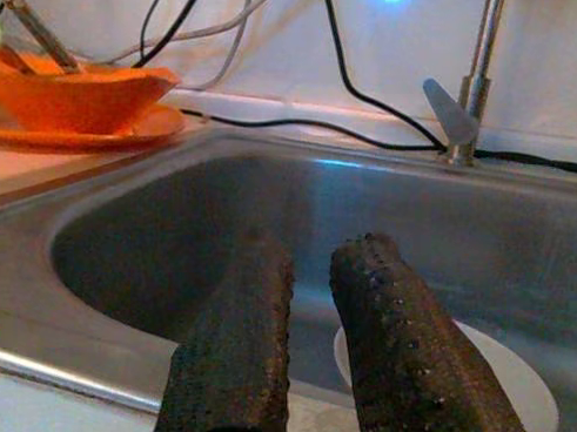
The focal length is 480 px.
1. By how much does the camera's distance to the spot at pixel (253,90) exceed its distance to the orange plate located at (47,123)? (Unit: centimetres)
20.2
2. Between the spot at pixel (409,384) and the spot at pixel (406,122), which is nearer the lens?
spot at pixel (409,384)
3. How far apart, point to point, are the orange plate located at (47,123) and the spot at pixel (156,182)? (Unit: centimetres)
10.2
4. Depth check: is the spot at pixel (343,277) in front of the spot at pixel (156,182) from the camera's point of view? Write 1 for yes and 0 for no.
1
